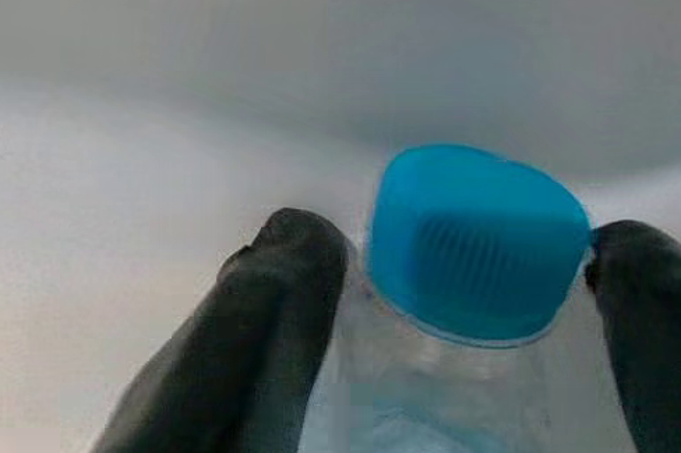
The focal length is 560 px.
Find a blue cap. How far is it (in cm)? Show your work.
Location: (477, 244)
Endpoints: (375, 215), (573, 277)
Span in the image = √((573 - 375)² + (277 - 215)²) = 207 px
True span ≈ 3.4 cm
Depth = focal length · true span / span in the image = 560 · 3.4 / 207 = 9.2 cm
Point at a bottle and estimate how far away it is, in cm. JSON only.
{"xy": [440, 360], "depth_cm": 9.8}
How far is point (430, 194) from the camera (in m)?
0.091
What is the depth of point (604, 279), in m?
0.086
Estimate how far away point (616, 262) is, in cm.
8.5
